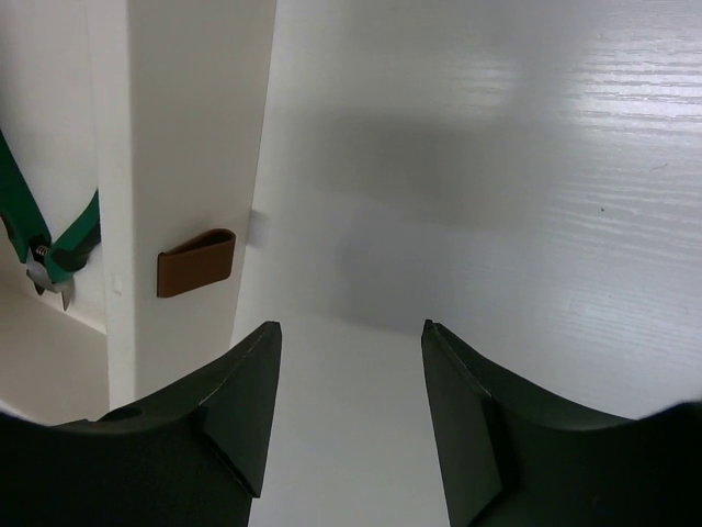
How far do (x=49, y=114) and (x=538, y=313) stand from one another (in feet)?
0.850

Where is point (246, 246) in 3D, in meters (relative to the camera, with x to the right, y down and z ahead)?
(-0.057, -0.011, 0.219)

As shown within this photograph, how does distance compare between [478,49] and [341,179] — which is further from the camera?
[341,179]

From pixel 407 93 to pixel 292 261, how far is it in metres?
0.096

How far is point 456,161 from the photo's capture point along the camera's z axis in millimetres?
169

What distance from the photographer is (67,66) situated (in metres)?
0.205

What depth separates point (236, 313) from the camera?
24.2 cm

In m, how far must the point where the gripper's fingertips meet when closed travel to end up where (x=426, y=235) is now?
0.060

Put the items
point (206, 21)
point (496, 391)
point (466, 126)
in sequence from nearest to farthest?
point (496, 391) → point (206, 21) → point (466, 126)

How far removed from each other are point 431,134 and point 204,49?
8.6 cm

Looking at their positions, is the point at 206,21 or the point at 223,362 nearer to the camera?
the point at 223,362

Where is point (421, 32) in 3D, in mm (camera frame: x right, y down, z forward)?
(23, -85, 154)

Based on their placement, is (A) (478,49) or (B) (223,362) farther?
(A) (478,49)

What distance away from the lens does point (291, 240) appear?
8.27 inches

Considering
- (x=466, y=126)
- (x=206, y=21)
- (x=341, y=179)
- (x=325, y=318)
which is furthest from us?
(x=325, y=318)

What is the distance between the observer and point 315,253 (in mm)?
208

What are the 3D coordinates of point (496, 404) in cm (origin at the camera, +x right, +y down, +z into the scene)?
(2.5, 2.4, 7.7)

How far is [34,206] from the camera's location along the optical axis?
0.249 metres

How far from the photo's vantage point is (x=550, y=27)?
141mm

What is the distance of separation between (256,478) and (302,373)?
0.132 m

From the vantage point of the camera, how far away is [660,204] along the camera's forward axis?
15.1cm

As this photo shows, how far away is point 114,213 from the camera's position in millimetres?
137

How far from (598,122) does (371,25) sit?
0.290 feet

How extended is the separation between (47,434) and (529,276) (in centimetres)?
17.0

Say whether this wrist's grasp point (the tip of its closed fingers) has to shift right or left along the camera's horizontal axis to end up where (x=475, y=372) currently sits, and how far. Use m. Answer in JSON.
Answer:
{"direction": "right", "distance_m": 0.029}

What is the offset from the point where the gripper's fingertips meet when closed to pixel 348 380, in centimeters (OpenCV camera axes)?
(-0.3, 3.9, 8.6)

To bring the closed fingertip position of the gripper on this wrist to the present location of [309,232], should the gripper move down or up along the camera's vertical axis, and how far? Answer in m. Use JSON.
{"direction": "up", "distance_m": 0.039}
